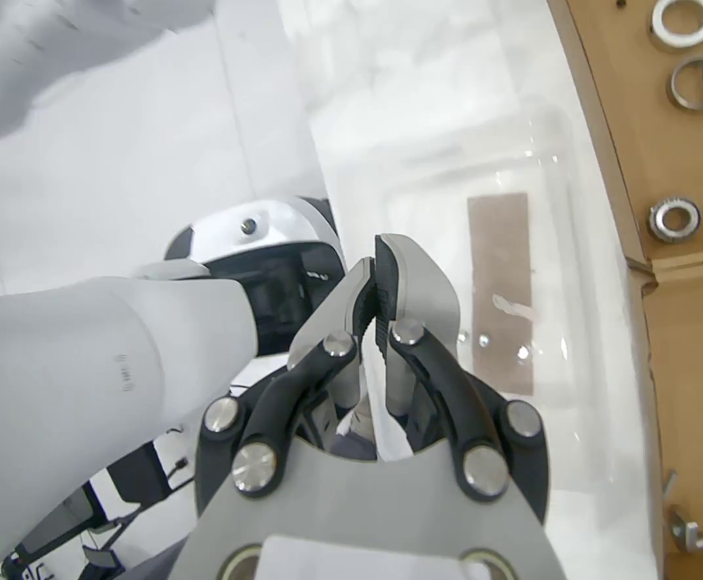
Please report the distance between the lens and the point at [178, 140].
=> 132.7 cm.
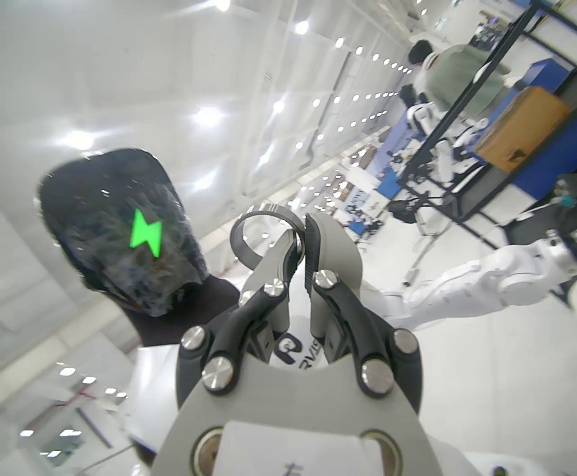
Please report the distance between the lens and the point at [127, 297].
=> 26.3 cm.
